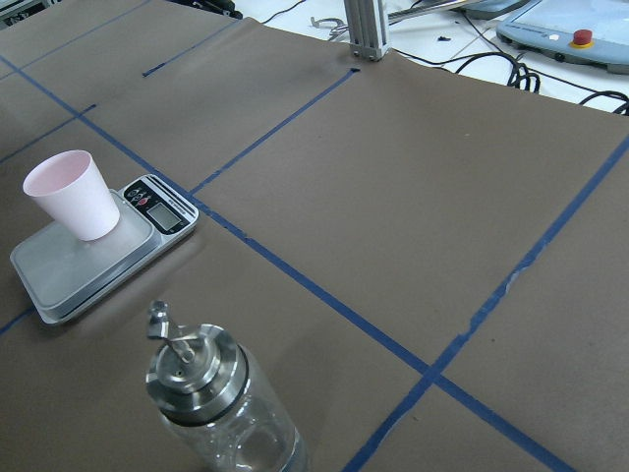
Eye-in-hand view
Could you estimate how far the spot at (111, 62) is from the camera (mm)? 995
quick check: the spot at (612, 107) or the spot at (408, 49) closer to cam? spot at (612, 107)
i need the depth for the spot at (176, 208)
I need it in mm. 564
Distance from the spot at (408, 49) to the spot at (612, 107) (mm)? 420
